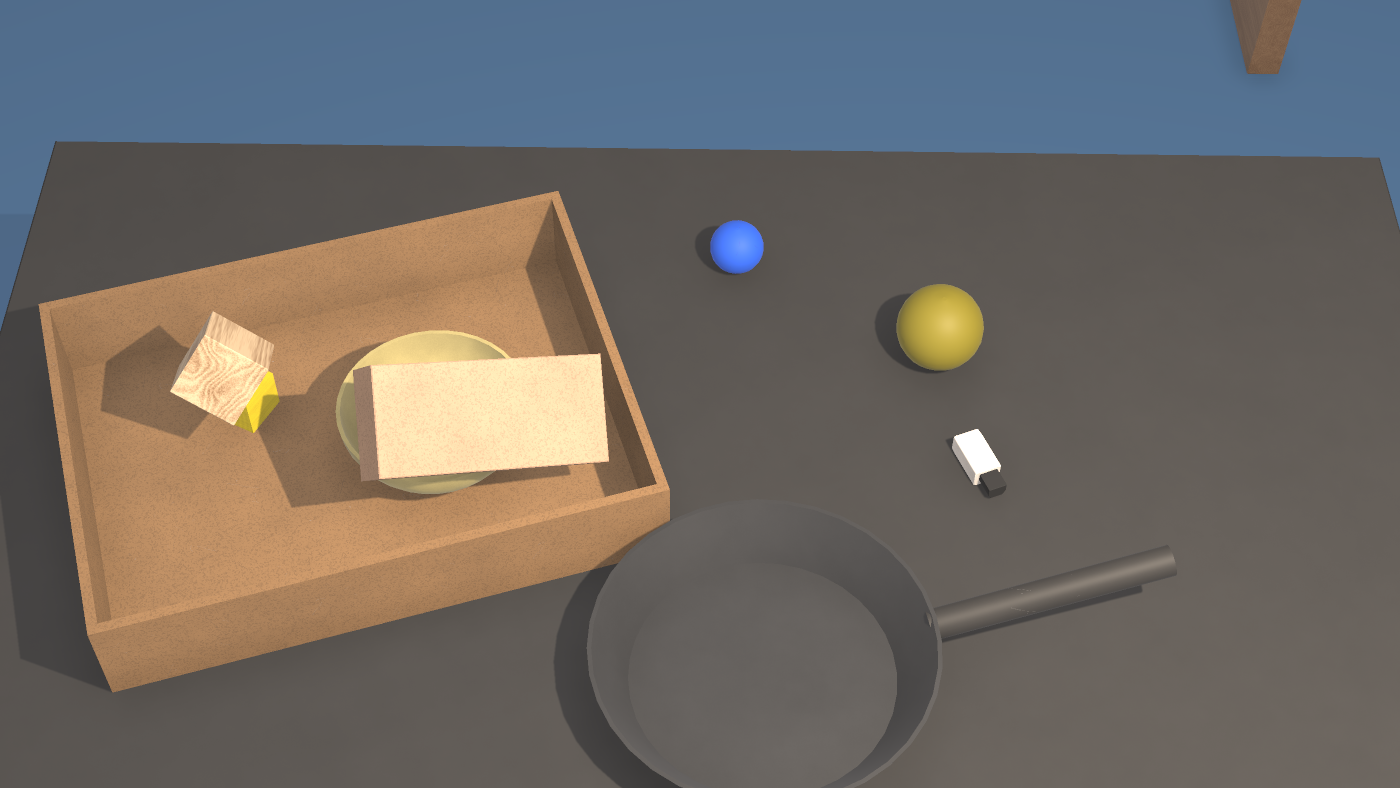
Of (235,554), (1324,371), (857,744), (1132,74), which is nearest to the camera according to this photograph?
(857,744)

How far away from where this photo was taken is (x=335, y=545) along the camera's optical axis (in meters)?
1.455

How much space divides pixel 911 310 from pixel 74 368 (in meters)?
0.645

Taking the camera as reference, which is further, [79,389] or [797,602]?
[79,389]

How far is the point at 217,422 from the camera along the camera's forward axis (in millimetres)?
1523

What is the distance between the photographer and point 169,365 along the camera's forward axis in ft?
5.108

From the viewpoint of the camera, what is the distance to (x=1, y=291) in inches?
108.75

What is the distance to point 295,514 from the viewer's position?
57.95 inches

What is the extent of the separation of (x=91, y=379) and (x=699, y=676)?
534mm

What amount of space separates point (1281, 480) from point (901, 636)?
0.329m

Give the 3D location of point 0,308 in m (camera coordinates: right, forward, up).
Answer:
(-0.953, 2.743, 0.116)

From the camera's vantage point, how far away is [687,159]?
1704mm

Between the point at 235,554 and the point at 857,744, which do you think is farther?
the point at 235,554

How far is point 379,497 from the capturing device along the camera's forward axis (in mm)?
1482

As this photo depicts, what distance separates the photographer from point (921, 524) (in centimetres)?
147.5

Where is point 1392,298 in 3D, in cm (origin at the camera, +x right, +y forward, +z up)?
(55.5, 161.5, 7.7)

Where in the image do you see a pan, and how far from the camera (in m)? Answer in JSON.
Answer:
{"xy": [789, 644], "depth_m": 1.407}

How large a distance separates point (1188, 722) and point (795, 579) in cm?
28.8
